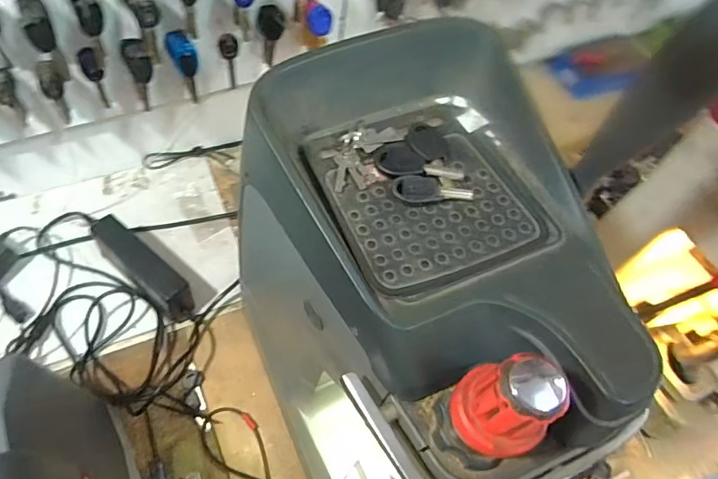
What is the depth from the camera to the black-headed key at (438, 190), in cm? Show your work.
Edges: (393, 190), (472, 190)
Real span across the line of sight ≈ 5.1 cm
Span in pixels = 472 - 393 = 79 px
Focal length ≈ 490 px
Distance = focal length · real span / span in pixels = 490 · 5.1 / 79 = 31.6 cm
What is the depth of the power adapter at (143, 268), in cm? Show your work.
Edges: (93, 221), (194, 314)
Real span across the line of sight ≈ 19.7 cm
Span in pixels = √((194 - 93)² + (314 - 221)²) = 137 px
Distance = focal length · real span / span in pixels = 490 · 19.7 / 137 = 70.5 cm
